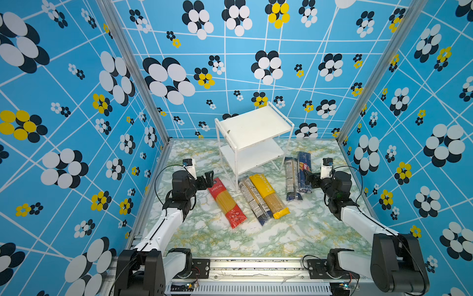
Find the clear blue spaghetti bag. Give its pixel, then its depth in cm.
(249, 191), 94.2 cm
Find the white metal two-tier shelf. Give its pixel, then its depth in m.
(248, 139), 0.766 m
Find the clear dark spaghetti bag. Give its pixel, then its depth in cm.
(292, 192), 93.8 cm
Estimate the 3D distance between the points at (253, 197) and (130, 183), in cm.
62.4
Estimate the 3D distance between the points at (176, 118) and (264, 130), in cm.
62.8
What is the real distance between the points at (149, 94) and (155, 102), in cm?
5.9
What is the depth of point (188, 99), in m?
1.04
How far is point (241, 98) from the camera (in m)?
1.04
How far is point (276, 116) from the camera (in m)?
0.87
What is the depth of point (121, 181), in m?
0.83
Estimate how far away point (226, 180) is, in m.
1.02
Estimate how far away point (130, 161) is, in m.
0.90
